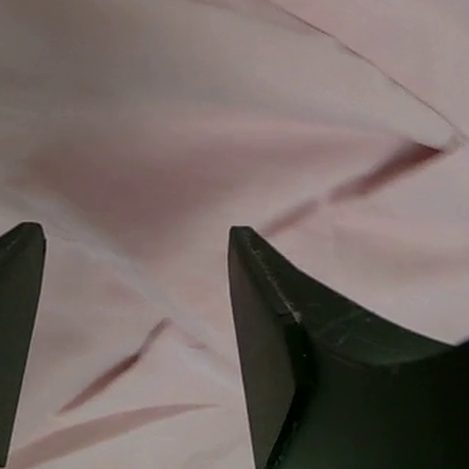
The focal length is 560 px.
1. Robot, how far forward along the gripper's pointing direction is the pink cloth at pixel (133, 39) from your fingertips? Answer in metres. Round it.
0.12
